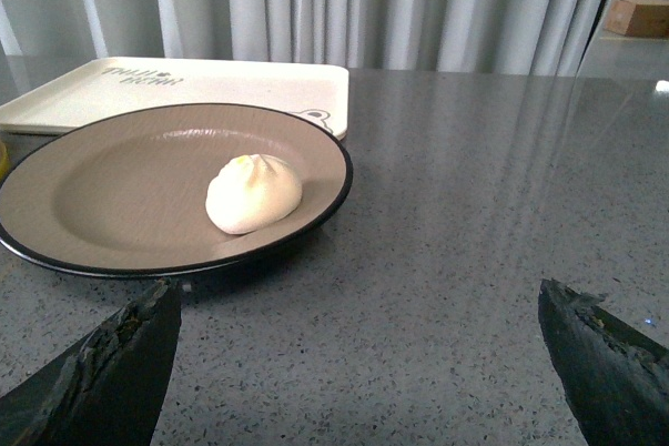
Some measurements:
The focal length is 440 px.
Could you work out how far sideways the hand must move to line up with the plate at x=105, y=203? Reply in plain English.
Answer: Looks like 0.151 m to the left.
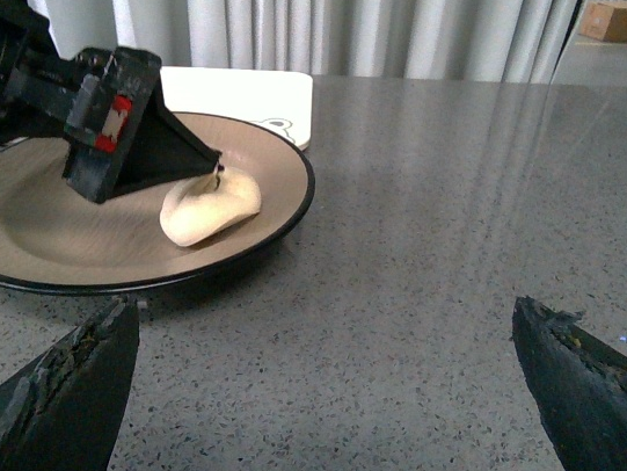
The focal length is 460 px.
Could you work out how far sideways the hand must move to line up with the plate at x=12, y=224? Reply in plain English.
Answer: Looks like 0.165 m to the left.
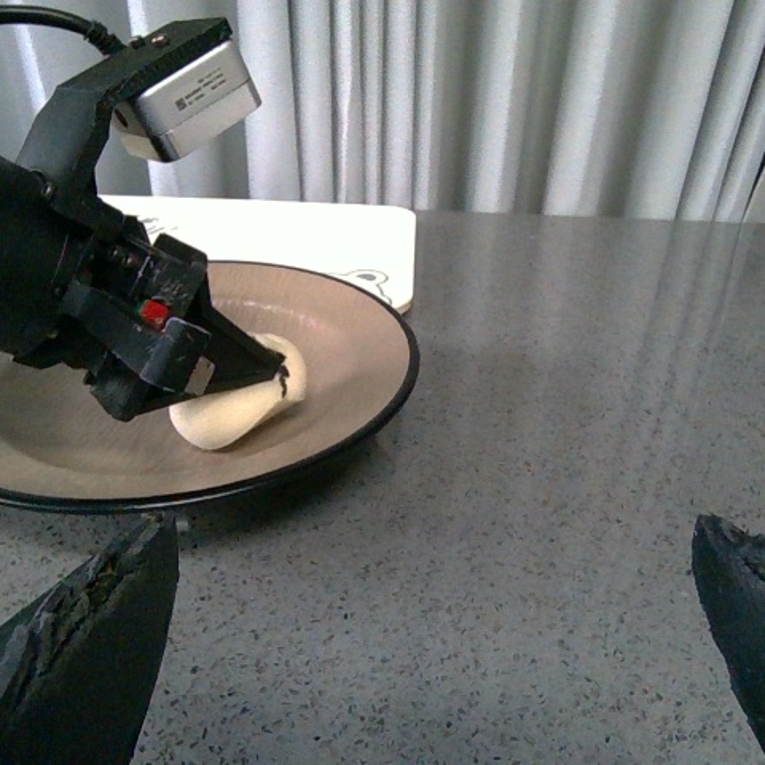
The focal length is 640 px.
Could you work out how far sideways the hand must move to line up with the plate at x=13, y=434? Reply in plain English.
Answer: Looks like 0.154 m to the left.
